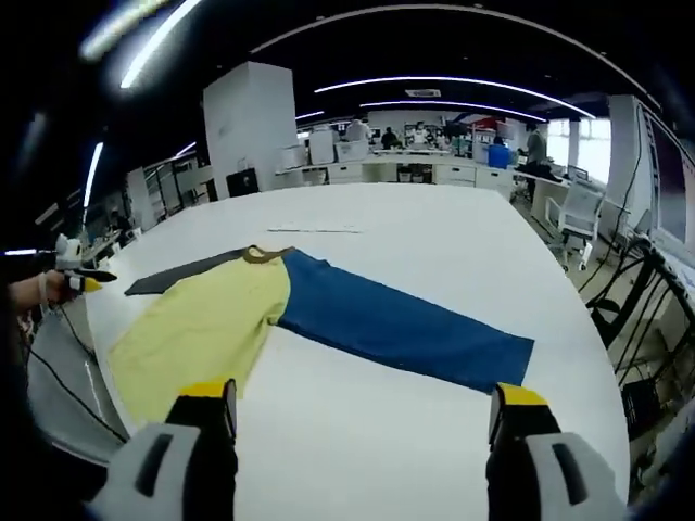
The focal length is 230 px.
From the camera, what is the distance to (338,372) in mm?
218

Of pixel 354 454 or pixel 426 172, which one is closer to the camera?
pixel 354 454

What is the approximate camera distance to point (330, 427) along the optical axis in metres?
0.167

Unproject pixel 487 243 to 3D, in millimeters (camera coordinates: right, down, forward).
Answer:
(265, -72, 424)

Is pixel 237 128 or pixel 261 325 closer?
pixel 261 325

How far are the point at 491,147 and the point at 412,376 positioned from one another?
2.621 meters

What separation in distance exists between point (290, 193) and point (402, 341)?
102.7 centimetres

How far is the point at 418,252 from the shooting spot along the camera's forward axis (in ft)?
1.354

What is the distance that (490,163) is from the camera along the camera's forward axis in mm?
1953

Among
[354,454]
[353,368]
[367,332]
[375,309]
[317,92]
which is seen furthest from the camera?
[317,92]

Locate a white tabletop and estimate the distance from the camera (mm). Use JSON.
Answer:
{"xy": [369, 423], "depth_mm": 168}

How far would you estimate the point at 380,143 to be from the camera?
187.23 inches

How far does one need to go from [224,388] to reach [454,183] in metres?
2.355

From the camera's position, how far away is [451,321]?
25.8 cm

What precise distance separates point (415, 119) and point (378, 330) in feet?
20.299

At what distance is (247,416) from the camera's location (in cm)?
17.3

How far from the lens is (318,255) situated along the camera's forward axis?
1.446 feet

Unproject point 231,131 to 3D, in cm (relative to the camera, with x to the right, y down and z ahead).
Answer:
(-170.3, -194.0, 222.4)
